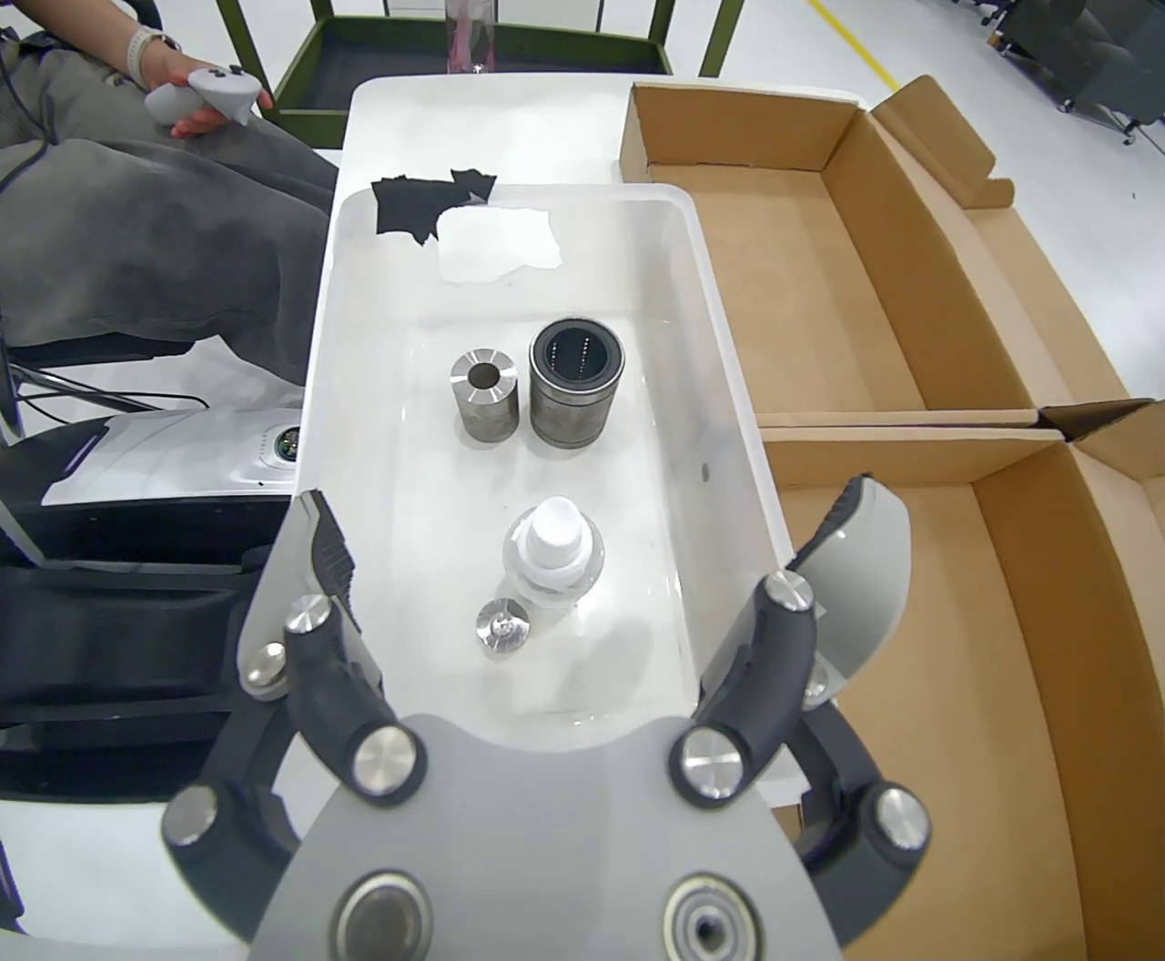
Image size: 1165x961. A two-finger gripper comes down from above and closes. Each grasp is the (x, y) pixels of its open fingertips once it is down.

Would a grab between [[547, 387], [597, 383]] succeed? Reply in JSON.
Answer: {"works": false, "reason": "too_narrow"}

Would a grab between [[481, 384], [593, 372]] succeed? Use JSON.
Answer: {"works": false, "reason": "finger_hits_object"}

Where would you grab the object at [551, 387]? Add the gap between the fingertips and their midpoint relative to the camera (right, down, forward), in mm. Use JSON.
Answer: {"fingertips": [[512, 373], [633, 393]], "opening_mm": 73, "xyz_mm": [2, -48, 258]}

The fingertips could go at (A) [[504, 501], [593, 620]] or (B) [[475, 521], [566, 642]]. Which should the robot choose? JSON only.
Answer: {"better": "A", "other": "slips"}

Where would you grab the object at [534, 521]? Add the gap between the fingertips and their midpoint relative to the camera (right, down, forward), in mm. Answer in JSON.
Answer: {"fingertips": [[515, 499], [587, 620]], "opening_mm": 63, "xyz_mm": [-8, 41, 193]}

